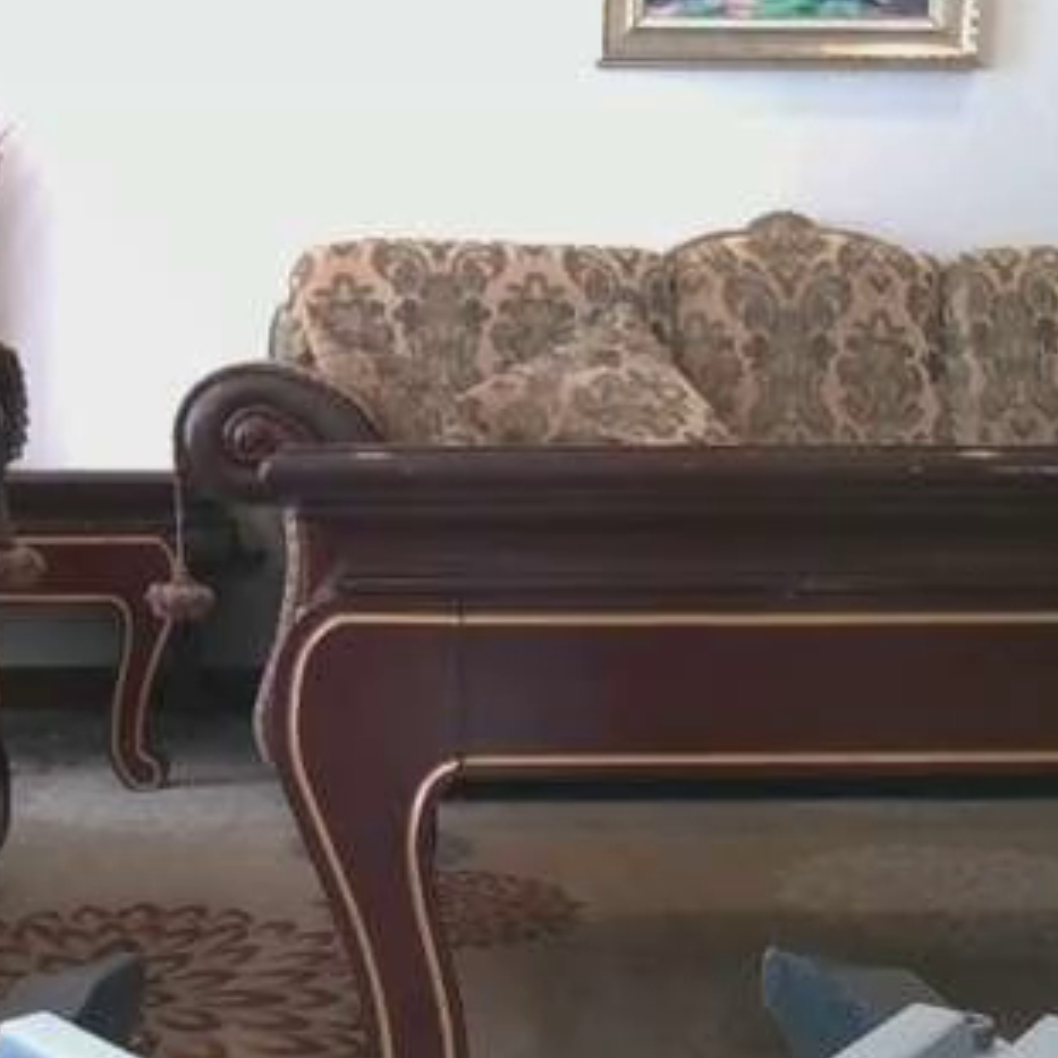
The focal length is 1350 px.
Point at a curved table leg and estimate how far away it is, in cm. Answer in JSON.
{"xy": [358, 719], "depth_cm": 85.3}
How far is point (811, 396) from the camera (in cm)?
254.8
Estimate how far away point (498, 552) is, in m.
0.833
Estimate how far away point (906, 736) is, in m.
0.861
